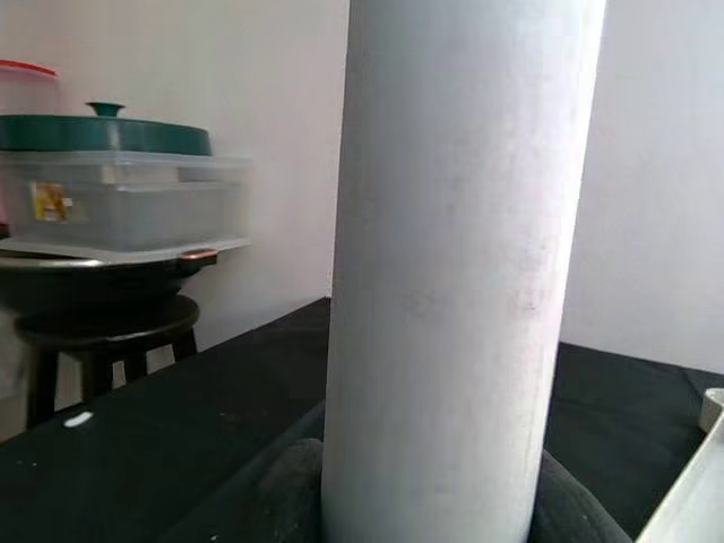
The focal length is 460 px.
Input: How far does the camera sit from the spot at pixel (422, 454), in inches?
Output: Looks like 2.4 inches.
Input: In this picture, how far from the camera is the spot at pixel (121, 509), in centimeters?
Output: About 29.9 centimeters from the camera.
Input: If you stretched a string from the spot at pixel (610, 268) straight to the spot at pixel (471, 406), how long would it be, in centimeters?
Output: About 64.1 centimeters.
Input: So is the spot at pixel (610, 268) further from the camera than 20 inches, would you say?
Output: Yes
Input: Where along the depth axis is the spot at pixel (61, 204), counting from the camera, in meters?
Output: Close to 0.688 meters.
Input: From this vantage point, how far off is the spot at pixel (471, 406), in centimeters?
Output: The spot at pixel (471, 406) sits about 6.0 centimeters away.
